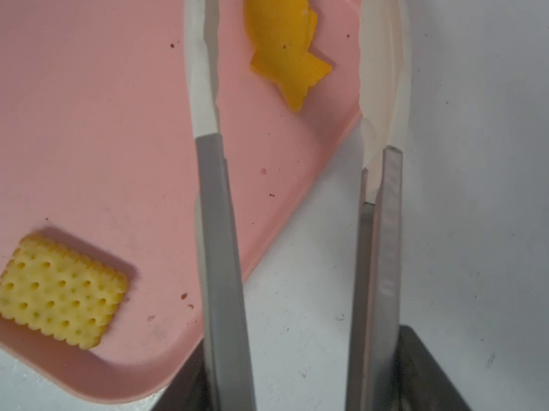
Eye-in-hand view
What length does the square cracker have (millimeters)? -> 48 mm
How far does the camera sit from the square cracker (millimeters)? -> 142 mm
